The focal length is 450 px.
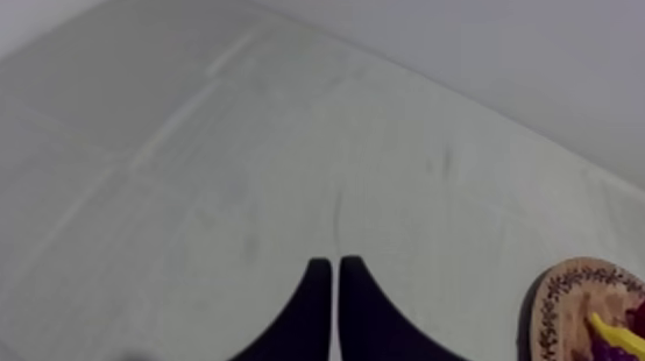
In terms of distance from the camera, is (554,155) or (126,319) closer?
(126,319)

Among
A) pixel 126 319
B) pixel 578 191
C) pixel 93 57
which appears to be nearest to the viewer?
pixel 126 319

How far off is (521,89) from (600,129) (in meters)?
0.16

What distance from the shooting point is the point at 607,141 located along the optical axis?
630mm

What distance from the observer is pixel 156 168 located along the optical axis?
0.38 metres

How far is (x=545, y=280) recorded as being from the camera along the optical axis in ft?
1.26

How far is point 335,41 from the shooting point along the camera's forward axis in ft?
2.19

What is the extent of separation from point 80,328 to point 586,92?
70.4cm

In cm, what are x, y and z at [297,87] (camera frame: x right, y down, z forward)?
(-3.0, -11.2, 53.8)

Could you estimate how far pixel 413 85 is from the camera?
63.2cm

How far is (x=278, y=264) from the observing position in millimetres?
343

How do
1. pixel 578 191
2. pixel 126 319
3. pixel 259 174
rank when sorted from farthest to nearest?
pixel 578 191
pixel 259 174
pixel 126 319

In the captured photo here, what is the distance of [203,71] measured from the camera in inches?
20.28

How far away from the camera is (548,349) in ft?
1.05

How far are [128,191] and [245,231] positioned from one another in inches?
4.18

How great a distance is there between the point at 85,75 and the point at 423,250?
0.41m

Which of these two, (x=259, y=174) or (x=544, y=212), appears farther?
(x=544, y=212)

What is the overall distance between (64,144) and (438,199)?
37.3cm

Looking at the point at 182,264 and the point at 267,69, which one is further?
the point at 267,69

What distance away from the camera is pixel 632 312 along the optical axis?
39.0cm

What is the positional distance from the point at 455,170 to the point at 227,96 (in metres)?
0.27

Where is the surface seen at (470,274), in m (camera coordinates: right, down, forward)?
(0.134, 0.085, 0.386)

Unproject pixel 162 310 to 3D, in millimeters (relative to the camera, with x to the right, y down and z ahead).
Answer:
(-111, 90, 290)
